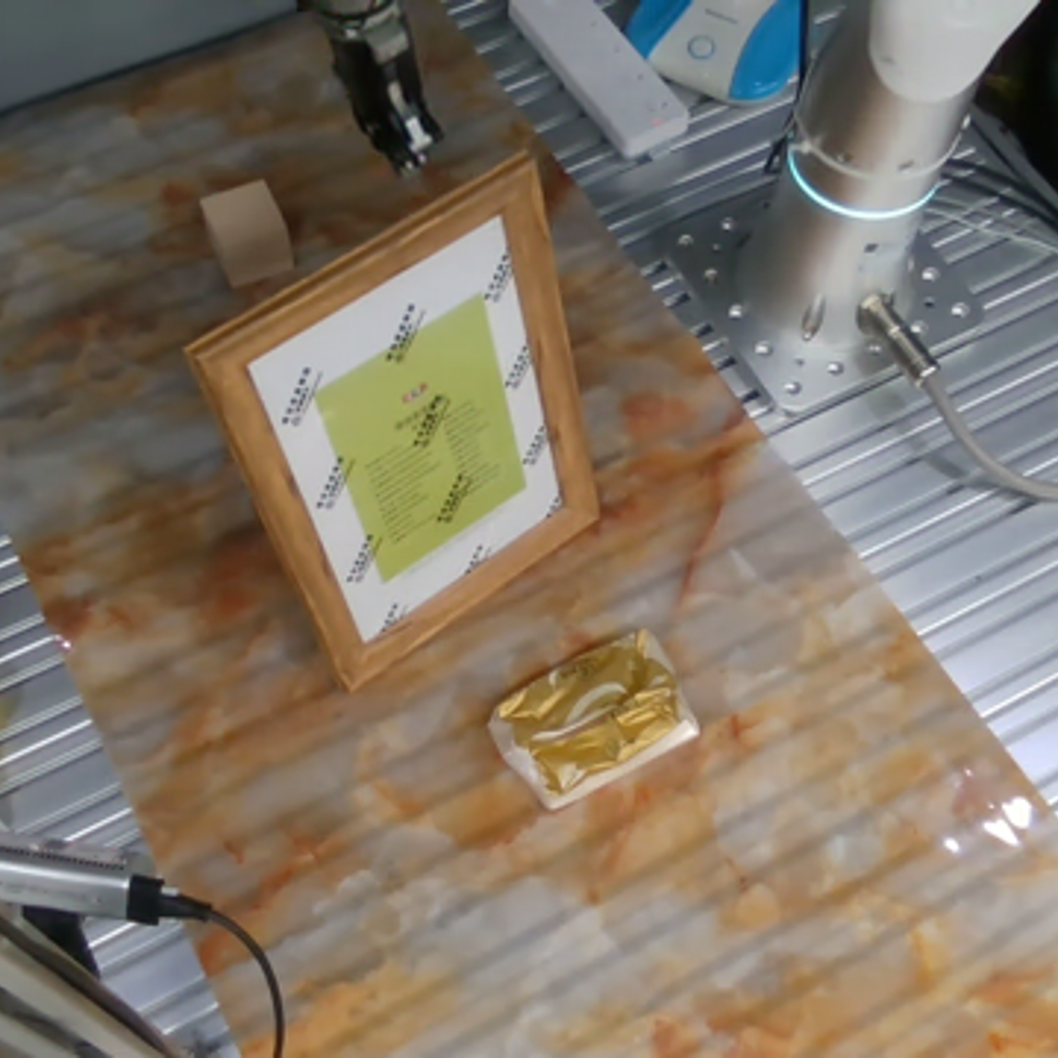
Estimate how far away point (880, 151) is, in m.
1.02
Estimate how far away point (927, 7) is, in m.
0.89
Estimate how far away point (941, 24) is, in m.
0.90
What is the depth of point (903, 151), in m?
1.02
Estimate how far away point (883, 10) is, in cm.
89.6
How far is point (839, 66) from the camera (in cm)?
98.5
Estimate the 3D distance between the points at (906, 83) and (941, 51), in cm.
3.5
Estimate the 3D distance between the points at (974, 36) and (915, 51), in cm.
3.9
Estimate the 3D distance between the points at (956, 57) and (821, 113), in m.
0.12
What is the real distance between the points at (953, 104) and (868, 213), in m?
0.11
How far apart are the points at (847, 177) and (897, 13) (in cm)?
16.9
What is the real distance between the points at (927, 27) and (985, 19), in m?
0.04
